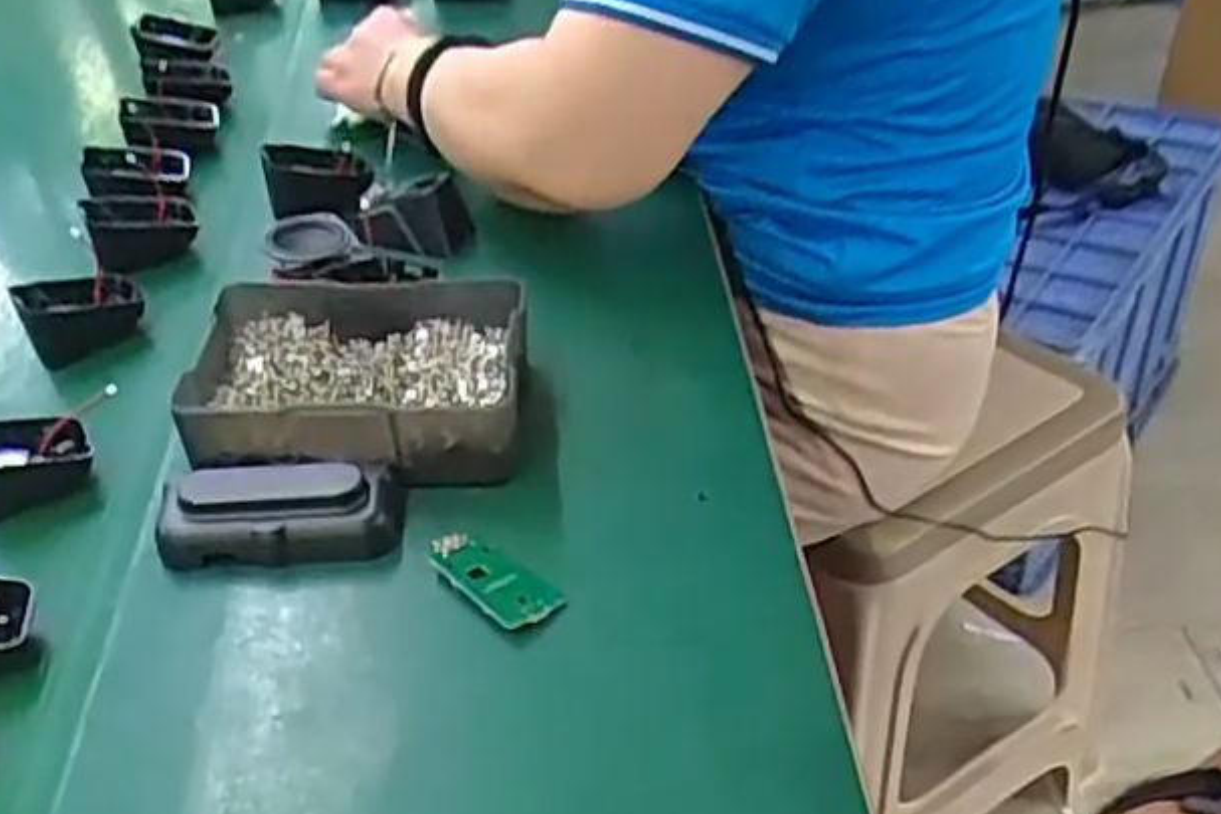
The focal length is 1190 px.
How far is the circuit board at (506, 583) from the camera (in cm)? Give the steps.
Opposite edges: (433, 541), (548, 621)
Actual size ≈ 5.9 cm
Size in pixels = sqrt((548 - 433)^2 + (621 - 541)^2) = 140 px
Distance from the camera = focal length * actual size / size in pixels = 1190 * 5.9 / 140 = 50.1 cm
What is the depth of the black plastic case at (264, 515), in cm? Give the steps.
Opposite edges: (156, 520), (404, 509)
Actual size ≈ 11.0 cm
Size in pixels = sqrt((404 - 156)^2 + (520 - 509)^2) = 248 px
Distance from the camera = focal length * actual size / size in pixels = 1190 * 11.0 / 248 = 52.8 cm
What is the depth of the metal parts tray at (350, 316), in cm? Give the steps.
Opposite edges: (179, 382), (527, 382)
Actual size ≈ 17.2 cm
Size in pixels = 527 - 179 = 348 px
Distance from the camera = focal length * actual size / size in pixels = 1190 * 17.2 / 348 = 58.8 cm
